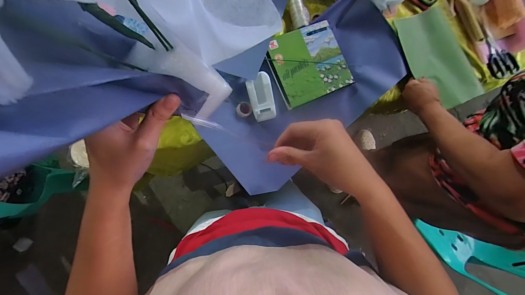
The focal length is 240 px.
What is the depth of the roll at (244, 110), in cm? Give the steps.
Endpoints: (235, 109), (252, 109)
Real size ~ 3.7 cm
Size in pixels = 252 - 235 = 17 px
Depth = focal length * real size / size in pixels = 240 * 3.7 / 17 = 52.2 cm
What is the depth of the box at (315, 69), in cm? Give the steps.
Endpoints: (292, 31), (321, 96)
Real size ~ 17.1 cm
Size in pixels = sqrt((321 - 292)**2 + (96 - 31)**2) = 71 px
Depth = focal length * real size / size in pixels = 240 * 17.1 / 71 = 57.8 cm
